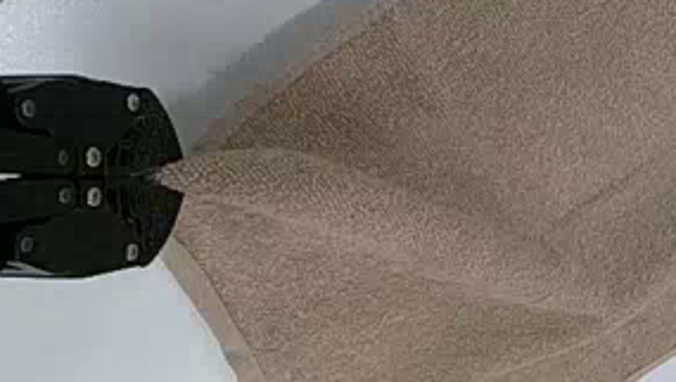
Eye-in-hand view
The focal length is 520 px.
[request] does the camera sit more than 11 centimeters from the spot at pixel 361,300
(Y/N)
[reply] Y
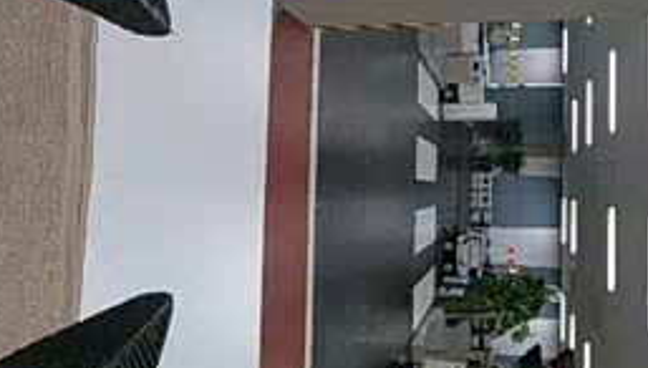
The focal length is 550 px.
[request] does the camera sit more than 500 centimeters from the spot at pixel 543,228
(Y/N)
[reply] Y
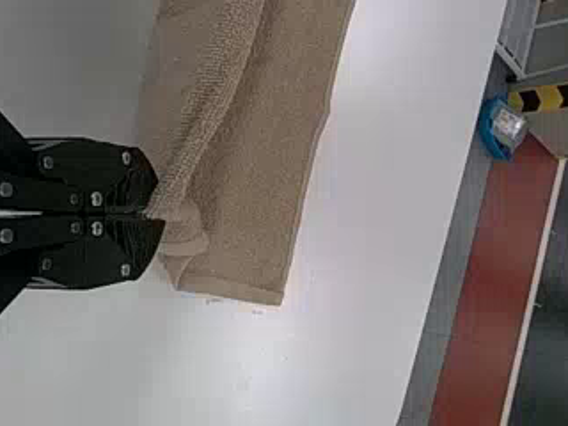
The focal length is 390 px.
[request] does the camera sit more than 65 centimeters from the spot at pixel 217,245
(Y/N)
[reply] N
